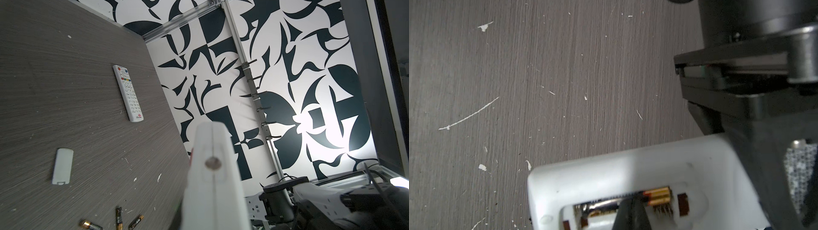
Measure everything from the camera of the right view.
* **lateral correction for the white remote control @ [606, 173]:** left
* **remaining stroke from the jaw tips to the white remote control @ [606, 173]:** 8 mm
